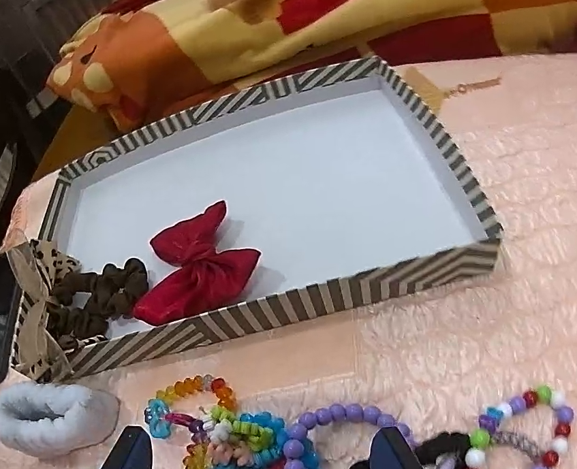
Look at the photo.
Input: The spot at pixel (550, 366) or the spot at pixel (459, 224), which one's closer?
Output: spot at pixel (550, 366)
Input: Please report the distance between the lens and the spot at pixel (529, 335). [mm]
Output: 205
Input: the camera and the spot at pixel (340, 0) less than 200 mm apart?
Output: No.
Input: From this vantage point, how far off is the spot at pixel (362, 416) (mm)?
Output: 194
Input: Estimate how far the spot at pixel (362, 416) lies from the spot at pixel (10, 160) in the physical scene. [mm]
Output: 682
Input: Give me the direct distance from the spot at pixel (529, 335) to the spot at pixel (349, 365). [mm]
Output: 106
Input: Find the distance between the spot at pixel (10, 160) and the camera. [mm]
Output: 594
Input: Quick check: how far is the spot at pixel (550, 366) from the spot at pixel (340, 0) (mm)?
Output: 361
